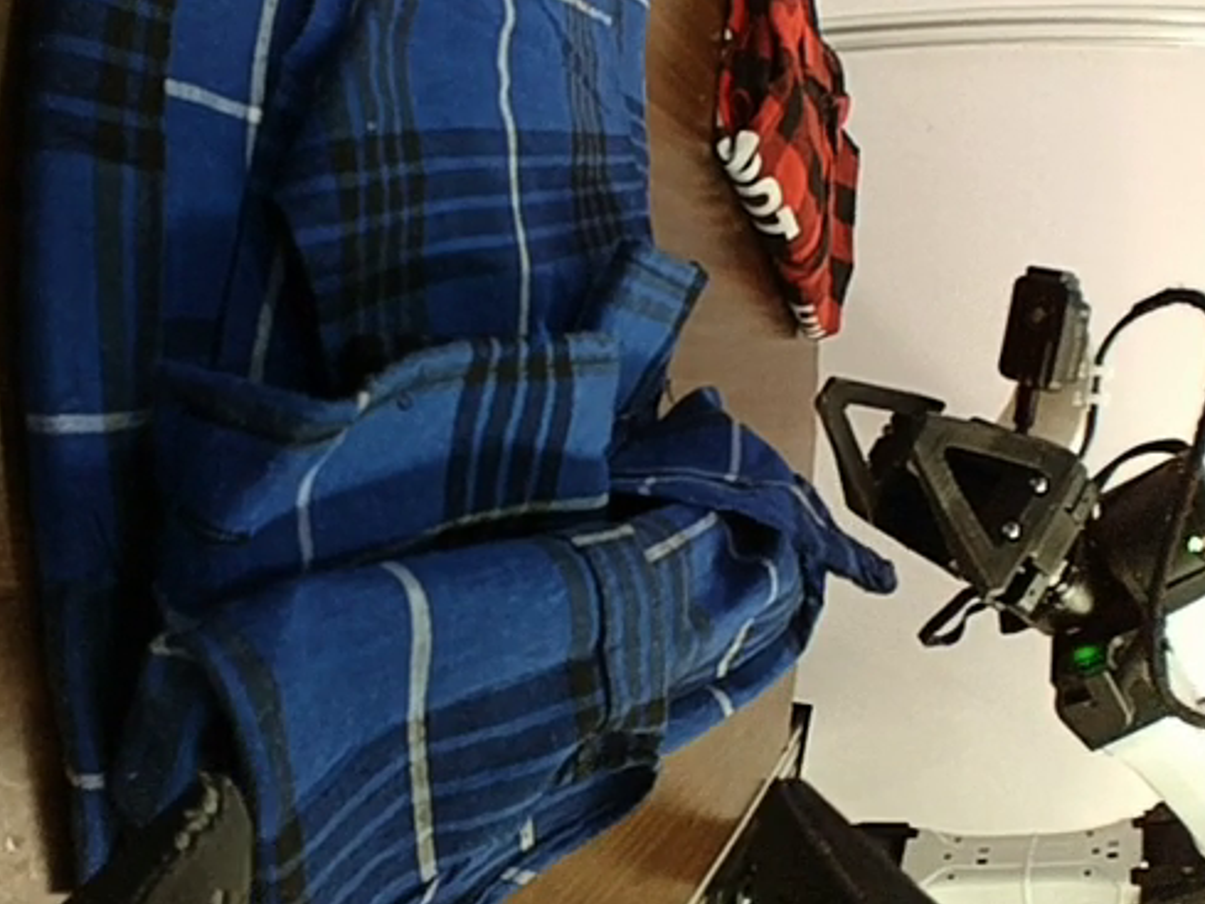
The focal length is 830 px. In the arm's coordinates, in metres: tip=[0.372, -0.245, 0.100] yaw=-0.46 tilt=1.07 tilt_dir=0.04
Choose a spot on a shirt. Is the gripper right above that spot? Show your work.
Shirt: at (370, 210)
Spot straight below the gripper: (265, 745)
Offset right in the image ≈ 0.053 m
Offset up in the image ≈ 0.094 m
Image right, in the arm's axes = (cos(yaw), sin(yaw)) = (cos(-0.46), sin(-0.46)) = (0.896, -0.444)
Image up, in the arm's axes = (-sin(yaw), cos(yaw)) = (0.444, 0.896)
Move = offset right * image right + offset up * image up = 0.053 * (0.896, -0.444) + 0.094 * (0.444, 0.896) = (0.089, 0.061) m
New position = tip + move = (0.372, -0.245) + (0.089, 0.061) = (0.461, -0.184) m
Length of the move = sqrt(0.089^2 + 0.061^2) = 0.108 m
Lined up (within 0.02 m)? 0.108 >= 0.02, so no
